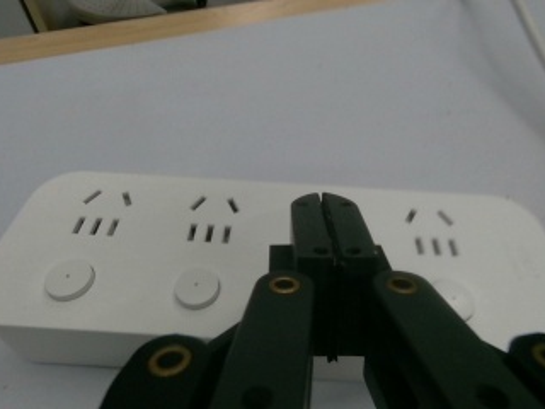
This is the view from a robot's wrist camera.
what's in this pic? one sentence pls A closed black robot gripper in front of a white multi-outlet power strip on a pale tabletop.
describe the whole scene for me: A white power strip with slotted outlets and round buttons lies on a pale surface. A black gripper with brass-colored rings at its joints reaches in from the bottom, its fingers closed in front of the strip. A light wood edge runs along the top left, with part of a white cable at the top right.
which of pixel (96, 302) and pixel (349, 346) does the camera see from farther away
Reply in plain English. It would be pixel (96, 302).
Where along the depth axis is pixel (411, 295), counting from the camera? Reply in plain English. Estimated at 6.8 centimeters.
Between the point at (133, 256) and pixel (360, 109), which is nearer the lens? Reply in plain English. the point at (133, 256)
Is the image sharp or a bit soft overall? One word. Soft
What is the distance between the camera and pixel (297, 282)? Reply in plain English. About 7.2 centimeters from the camera.
